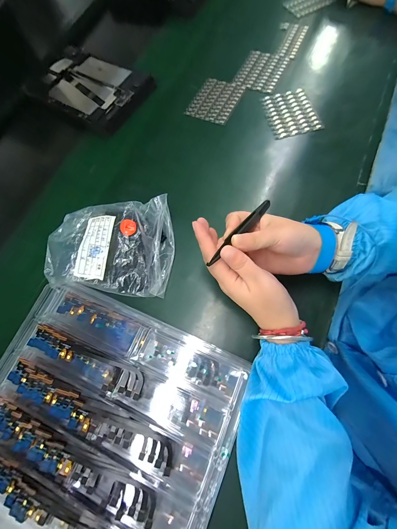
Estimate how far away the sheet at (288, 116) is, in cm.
40.8
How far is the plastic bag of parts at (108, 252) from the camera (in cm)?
33.0
